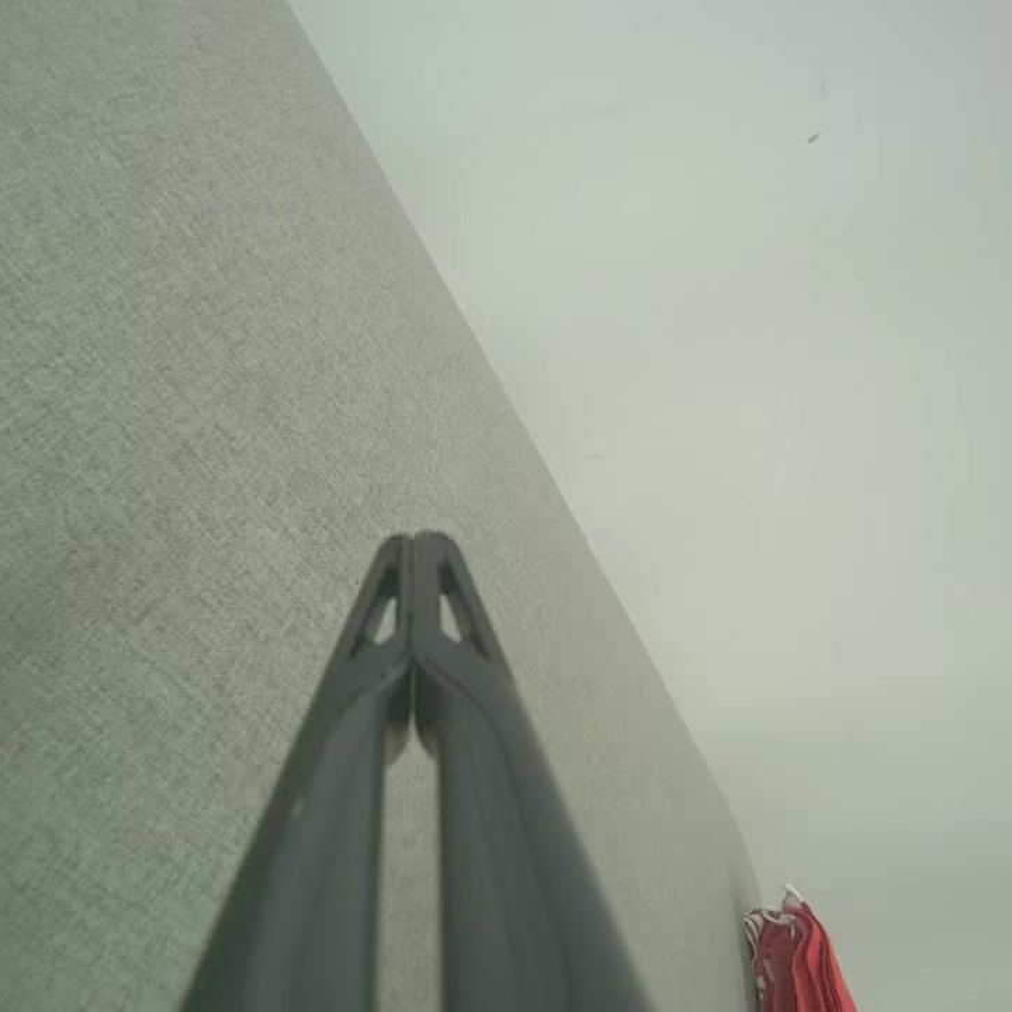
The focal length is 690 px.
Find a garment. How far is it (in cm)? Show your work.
Pixel: (799, 955)
Edges: (753, 974), (831, 945)
Apparent size = √((831 - 753)² + (974 - 945)²) = 83 px
Actual size ≈ 6.6 cm
Distance = focal length · actual size / apparent size = 690 · 6.6 / 83 = 54.9 cm
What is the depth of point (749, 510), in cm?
67.9
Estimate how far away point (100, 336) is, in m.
0.186
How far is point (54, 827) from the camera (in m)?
0.141
